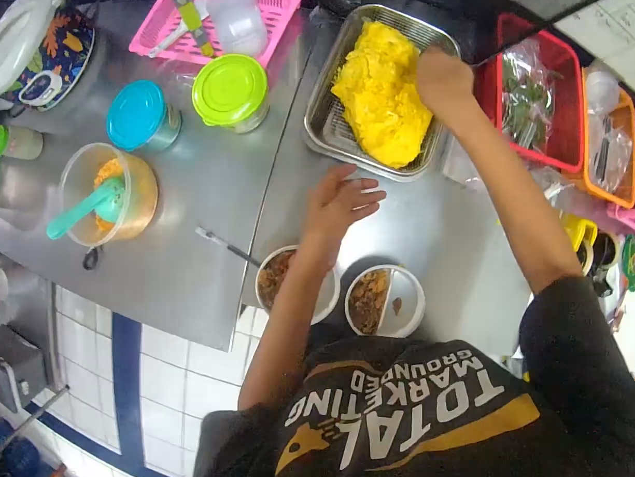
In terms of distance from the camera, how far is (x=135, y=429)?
1.43 meters

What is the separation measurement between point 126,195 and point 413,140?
451 millimetres

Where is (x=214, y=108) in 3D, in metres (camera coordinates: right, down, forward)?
(-0.154, -0.189, 0.424)

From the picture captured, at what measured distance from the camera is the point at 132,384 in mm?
1433

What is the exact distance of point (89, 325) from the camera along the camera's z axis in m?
1.38

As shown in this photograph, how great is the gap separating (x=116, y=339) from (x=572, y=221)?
6.306 ft

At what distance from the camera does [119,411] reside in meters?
1.47

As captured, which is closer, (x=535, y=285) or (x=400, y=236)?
(x=535, y=285)

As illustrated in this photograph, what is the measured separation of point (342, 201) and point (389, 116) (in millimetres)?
200

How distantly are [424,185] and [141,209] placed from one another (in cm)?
51.4

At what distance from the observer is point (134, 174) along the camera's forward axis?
19.28 inches

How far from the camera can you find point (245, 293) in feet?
1.84

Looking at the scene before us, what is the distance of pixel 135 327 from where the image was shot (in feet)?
4.61

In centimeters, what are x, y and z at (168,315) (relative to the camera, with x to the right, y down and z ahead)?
(-29.4, 14.7, 56.6)

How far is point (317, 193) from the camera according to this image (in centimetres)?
40.0

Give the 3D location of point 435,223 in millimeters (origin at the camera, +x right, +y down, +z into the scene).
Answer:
(219, -29, 570)

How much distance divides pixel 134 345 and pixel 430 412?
1.62 m

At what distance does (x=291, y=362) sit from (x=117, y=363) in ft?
5.28

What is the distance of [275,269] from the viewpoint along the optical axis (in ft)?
1.59
